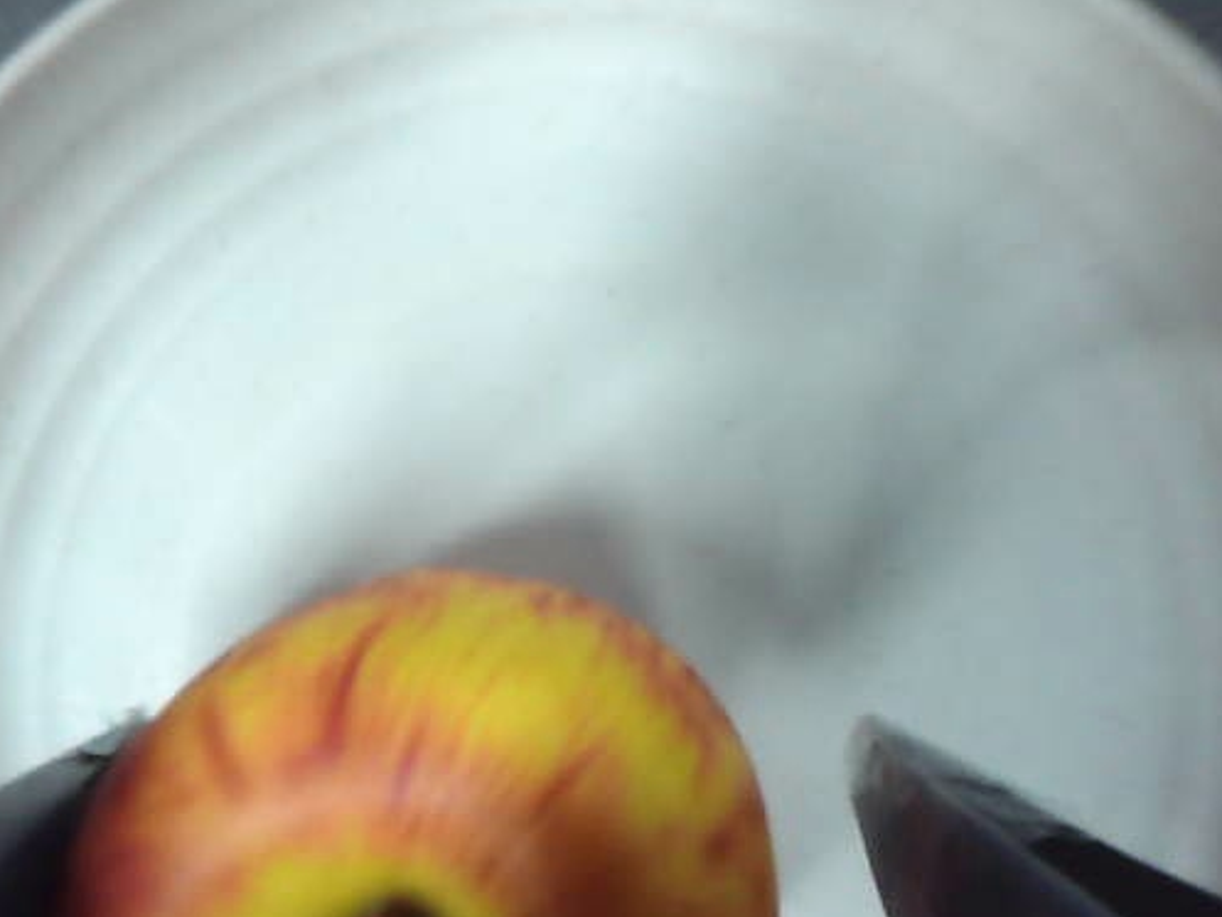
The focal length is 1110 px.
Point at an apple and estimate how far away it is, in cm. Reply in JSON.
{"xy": [448, 814], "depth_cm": 8.9}
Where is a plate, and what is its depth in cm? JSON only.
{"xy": [802, 303], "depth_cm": 15.2}
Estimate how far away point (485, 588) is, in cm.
10.4
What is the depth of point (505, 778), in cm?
9.0
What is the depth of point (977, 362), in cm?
15.2
